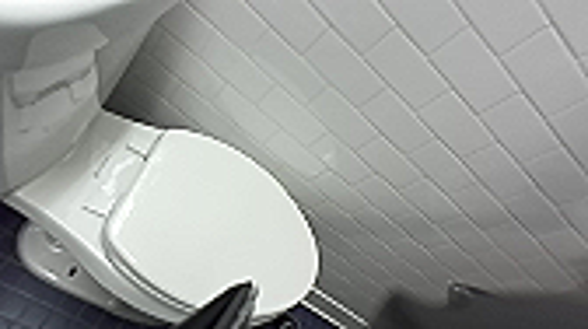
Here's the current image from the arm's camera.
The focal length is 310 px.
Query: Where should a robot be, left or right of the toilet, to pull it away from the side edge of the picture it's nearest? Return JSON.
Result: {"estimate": "right"}
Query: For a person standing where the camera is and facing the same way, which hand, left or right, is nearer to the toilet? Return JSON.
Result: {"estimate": "left"}
